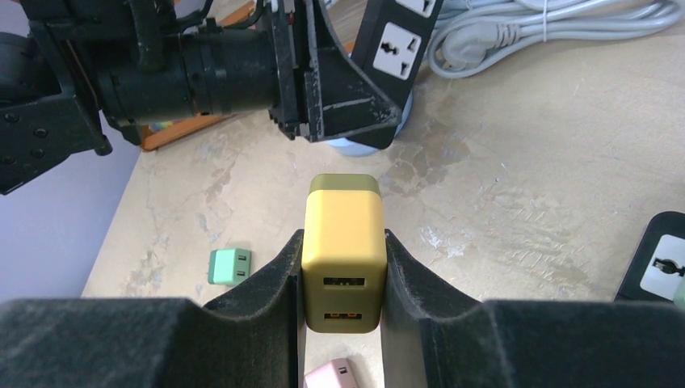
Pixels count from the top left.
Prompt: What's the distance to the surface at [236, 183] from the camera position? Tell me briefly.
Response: It's about 48 cm away.

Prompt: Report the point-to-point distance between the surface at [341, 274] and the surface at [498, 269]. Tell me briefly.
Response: It's about 20 cm.

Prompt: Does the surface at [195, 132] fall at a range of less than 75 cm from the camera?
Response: yes

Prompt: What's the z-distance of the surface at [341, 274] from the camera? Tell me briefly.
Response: Looks like 11 cm.

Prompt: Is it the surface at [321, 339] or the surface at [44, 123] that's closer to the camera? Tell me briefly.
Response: The surface at [44, 123].

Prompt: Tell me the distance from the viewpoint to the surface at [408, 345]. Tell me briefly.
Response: The surface at [408, 345] sits about 7 cm away.

